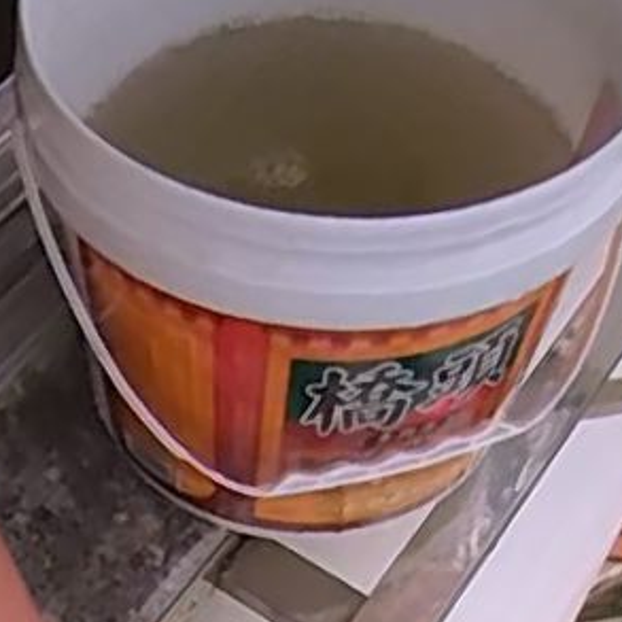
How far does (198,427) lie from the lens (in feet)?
1.477

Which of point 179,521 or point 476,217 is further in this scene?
point 179,521

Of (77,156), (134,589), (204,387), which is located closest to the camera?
(77,156)

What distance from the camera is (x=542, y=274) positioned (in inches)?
15.05

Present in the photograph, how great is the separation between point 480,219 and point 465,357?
3.25 inches

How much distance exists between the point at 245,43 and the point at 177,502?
198mm

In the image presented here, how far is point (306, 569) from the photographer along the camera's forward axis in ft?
1.780

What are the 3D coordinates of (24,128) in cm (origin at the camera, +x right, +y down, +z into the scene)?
(-9.4, -5.9, 40.3)

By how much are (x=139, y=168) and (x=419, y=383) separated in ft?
0.410

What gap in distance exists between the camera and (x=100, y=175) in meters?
0.381

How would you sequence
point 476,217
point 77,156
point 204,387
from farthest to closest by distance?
point 204,387
point 77,156
point 476,217

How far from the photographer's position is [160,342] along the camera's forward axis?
1.395ft

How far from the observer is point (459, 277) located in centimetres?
36.9

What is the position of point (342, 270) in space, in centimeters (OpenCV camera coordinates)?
(0.9, -1.1, 35.8)

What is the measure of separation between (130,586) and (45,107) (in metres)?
0.207

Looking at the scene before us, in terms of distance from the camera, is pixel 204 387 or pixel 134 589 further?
pixel 134 589

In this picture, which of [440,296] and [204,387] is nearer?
[440,296]

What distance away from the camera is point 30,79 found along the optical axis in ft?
1.291

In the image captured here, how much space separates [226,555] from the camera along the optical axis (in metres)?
0.539

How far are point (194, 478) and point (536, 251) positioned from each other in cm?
18.2

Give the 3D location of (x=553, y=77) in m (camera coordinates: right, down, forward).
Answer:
(0.090, -0.087, 0.493)

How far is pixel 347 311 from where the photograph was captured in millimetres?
369

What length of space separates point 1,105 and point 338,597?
0.282 metres
